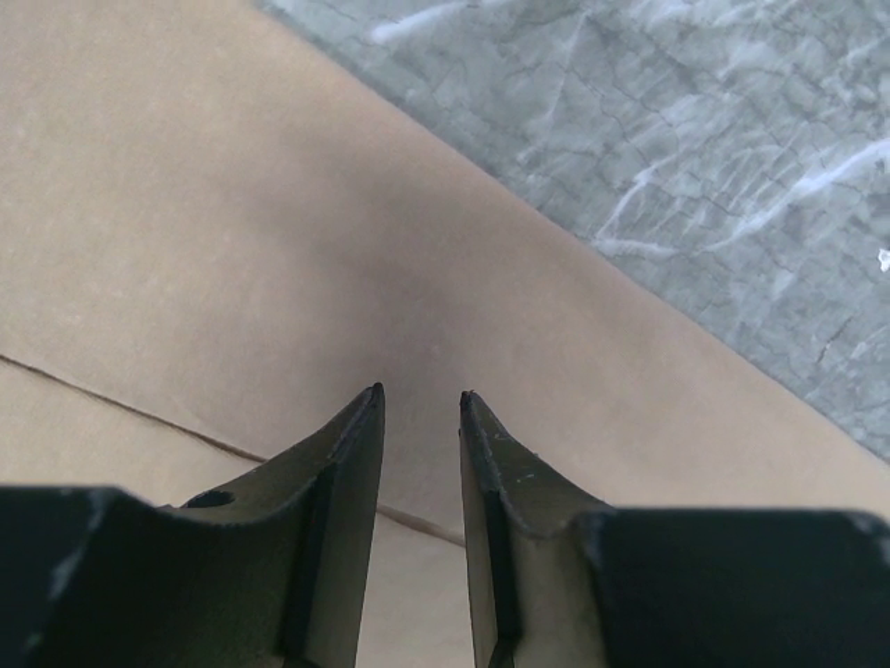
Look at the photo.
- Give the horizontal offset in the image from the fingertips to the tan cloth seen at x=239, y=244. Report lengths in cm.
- left by 4.6 cm
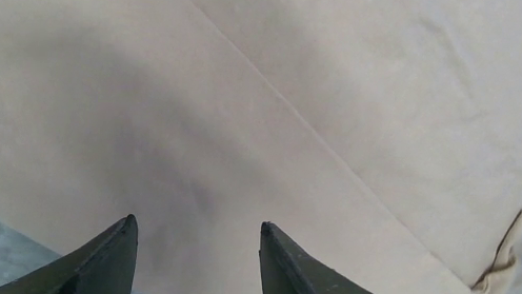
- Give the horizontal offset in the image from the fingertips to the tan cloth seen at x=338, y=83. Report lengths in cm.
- right by 7.3 cm
